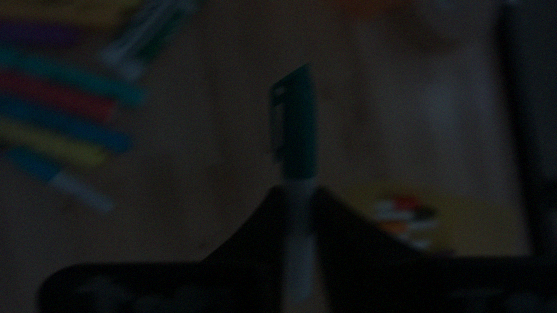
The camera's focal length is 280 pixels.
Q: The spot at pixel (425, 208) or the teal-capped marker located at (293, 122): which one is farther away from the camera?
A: spot at pixel (425, 208)
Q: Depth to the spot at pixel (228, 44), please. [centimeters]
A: 28.3
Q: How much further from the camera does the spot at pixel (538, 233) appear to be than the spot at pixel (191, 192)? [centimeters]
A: 12.3
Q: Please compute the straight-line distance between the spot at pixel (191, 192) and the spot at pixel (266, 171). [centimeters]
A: 7.6
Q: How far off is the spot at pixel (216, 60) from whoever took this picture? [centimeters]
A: 27.9
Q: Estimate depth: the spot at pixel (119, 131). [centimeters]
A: 25.2
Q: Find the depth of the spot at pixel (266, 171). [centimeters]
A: 29.1
